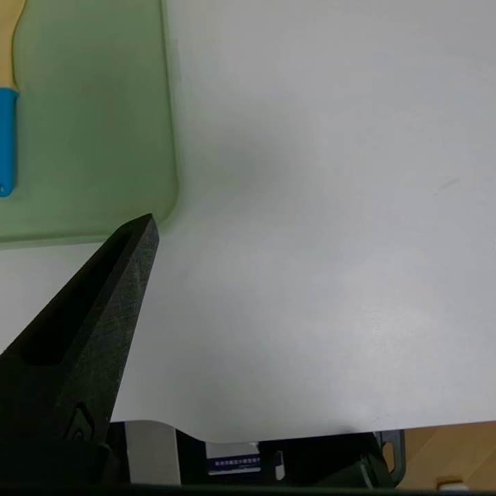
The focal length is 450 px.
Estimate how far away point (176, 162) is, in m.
0.334
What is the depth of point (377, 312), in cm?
34.7
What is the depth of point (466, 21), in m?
0.337
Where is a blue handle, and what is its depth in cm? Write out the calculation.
Pixel: (3, 97)
Opposite edges: (3, 196), (4, 87)
Span in pixels = √((4 − 3)² + (196 − 87)²) = 109 px
Physical span ≈ 7.7 cm
Depth = focal length × physical span / span in pixels = 450 × 7.7 / 109 = 31.8 cm
